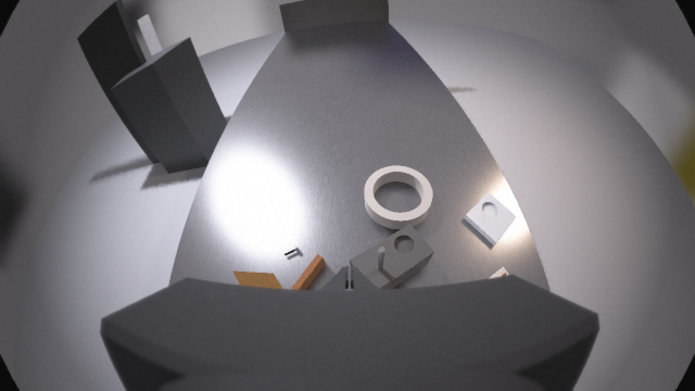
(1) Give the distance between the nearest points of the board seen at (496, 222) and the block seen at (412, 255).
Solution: ~3.8 in.
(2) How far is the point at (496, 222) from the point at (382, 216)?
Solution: ~7.0 in.
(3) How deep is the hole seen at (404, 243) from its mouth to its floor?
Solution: ~0.2 in.
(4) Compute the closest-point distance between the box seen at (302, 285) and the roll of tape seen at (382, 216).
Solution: ~3.7 in.
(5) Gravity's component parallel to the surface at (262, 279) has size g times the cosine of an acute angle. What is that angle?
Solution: ~28°.
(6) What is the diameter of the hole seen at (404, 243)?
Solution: ~0.9 in.
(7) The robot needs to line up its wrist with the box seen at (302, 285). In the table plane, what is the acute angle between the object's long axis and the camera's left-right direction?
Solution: ~56°.
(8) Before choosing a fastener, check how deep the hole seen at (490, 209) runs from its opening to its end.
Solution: ~0.2 in.
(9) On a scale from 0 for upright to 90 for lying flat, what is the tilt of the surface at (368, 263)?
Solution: ~90°.
